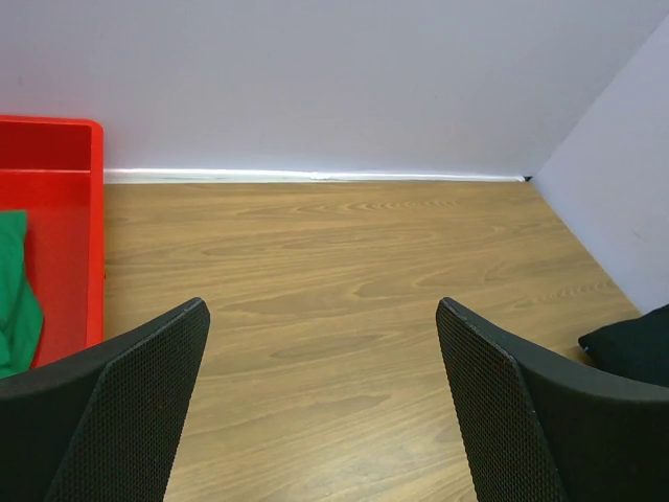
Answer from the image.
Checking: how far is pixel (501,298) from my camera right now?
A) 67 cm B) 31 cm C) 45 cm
A
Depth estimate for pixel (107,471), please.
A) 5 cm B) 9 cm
B
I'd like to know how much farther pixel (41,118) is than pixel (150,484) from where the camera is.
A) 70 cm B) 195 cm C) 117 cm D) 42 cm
D
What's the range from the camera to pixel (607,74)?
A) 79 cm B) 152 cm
A
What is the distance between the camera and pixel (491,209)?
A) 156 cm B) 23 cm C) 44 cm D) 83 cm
D
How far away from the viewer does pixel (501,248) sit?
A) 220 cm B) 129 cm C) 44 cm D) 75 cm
D
